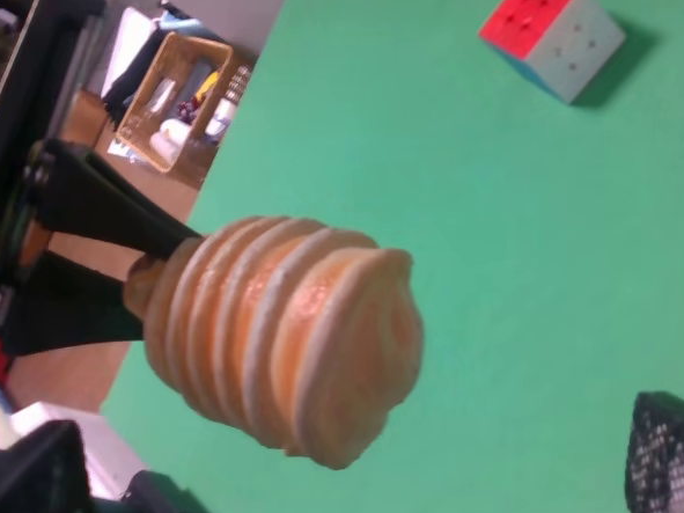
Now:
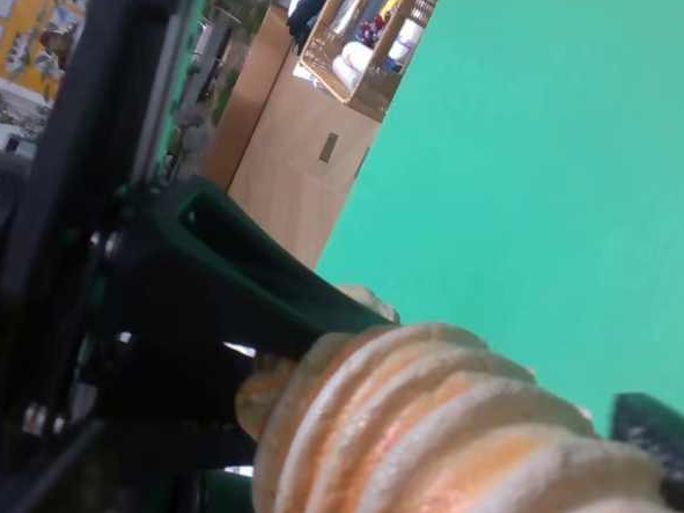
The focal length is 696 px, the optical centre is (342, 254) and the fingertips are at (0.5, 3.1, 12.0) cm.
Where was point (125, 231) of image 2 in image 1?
[49, 162]
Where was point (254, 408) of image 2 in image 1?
[138, 292]
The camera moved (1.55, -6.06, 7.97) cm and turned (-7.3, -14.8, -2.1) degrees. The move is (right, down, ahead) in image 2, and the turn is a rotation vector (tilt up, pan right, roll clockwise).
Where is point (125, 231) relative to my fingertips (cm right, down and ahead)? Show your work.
Same point in image 1: (49, 162)
Lens distortion: small
With the camera's turn undone = (49, 162) rotated by (7.3, 14.8, 2.1) degrees = (244, 72)
Disparity in y = 72 - 231 = -159 px
Pixels from centre = 72 - 254 = -182 px
Depth = (focal length * move down - pixels from centre * move ahead) / disparity = (696 * (-6.06) - (-182) * 7.97) / (-159) = (-4217.76 - (-1450.54)) / (-159) = -2767.22 / (-159) = 17.4 cm
Right of the camera = (x - centre x) * depth / focal length = (125 - 342) * 17.4 / 696 = -5.4 cm
Down from the camera = (y - centre y) * depth / focal length = (231 - 254) * 17.4 / 696 = -0.6 cm
From the fingertips = (right, down, depth) - fingertips = (-5.4, -0.6, 17.4) - (0.5, 3.1, 12.0) = (-5.9, -3.7, 5.4) cm
Between the fingers? no
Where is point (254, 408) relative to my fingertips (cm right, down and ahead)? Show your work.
Same point in image 1: (138, 292)
Lens distortion: small
With the camera's turn undone = (138, 292) rotated by (7.3, 14.8, 2.1) degrees = (324, 199)
Disparity in y = 199 - 408 = -209 px
Pixels from centre = 199 - 254 = -55 px
Depth = (focal length * move down - pixels from centre * move ahead) / disparity = (696 * (-6.06) - (-55) * 7.97) / (-209) = (-4217.76 - (-438.35)) / (-209) = -3779.41 / (-209) = 18.1 cm
Right of the camera = (x - centre x) * depth / focal length = (254 - 342) * 18.1 / 696 = -2.3 cm
Down from the camera = (y - centre y) * depth / focal length = (408 - 254) * 18.1 / 696 = 4.0 cm
From the fingertips = (right, down, depth) - fingertips = (-2.3, 4.0, 18.1) - (0.5, 3.1, 12.0) = (-2.8, 0.9, 6.1) cm
Between the fingers? no
